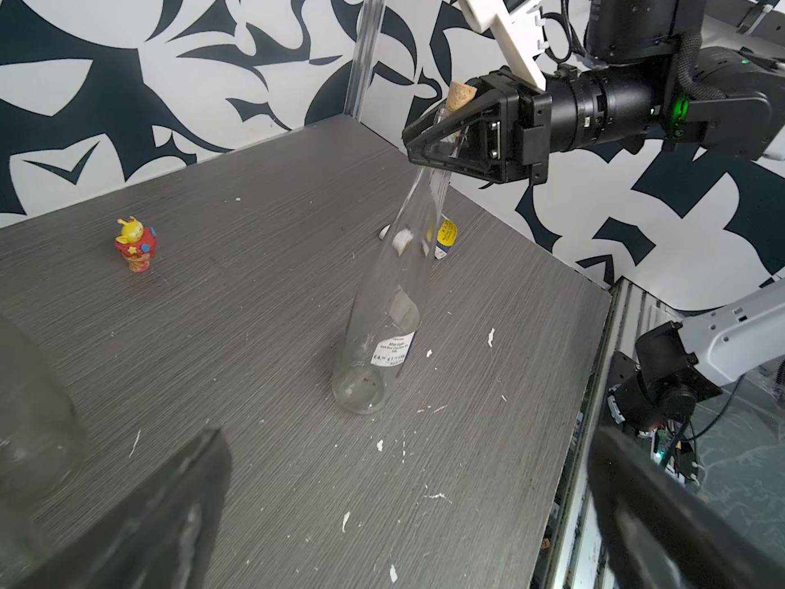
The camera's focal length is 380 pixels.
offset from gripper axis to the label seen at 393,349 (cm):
left by 1 / down by 17
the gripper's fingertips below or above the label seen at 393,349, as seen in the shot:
below
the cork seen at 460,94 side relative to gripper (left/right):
right
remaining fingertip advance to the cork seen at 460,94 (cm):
24
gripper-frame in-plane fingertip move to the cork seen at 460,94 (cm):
right by 5 / up by 5
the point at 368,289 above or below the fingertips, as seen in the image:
above
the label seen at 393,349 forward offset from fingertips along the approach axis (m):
0.22
